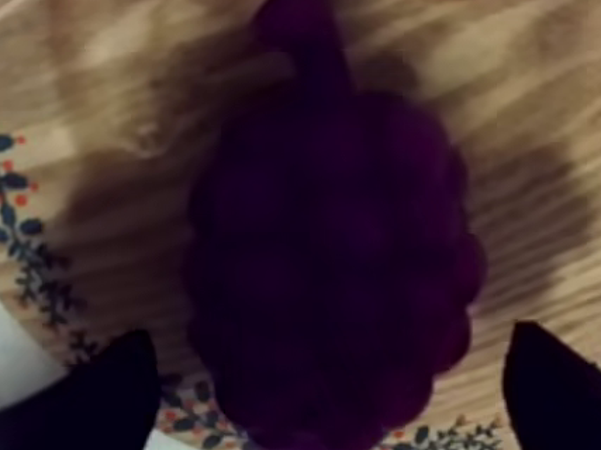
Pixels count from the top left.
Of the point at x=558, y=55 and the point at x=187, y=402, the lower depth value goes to the point at x=558, y=55.
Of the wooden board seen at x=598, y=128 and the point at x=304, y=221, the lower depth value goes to the point at x=304, y=221.
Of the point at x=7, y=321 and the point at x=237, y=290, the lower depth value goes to the point at x=237, y=290.
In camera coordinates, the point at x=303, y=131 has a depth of 9.9 centimetres.
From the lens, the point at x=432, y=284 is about 10.3 centimetres away.
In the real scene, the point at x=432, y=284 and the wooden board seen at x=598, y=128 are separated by 7.8 centimetres, point to point.
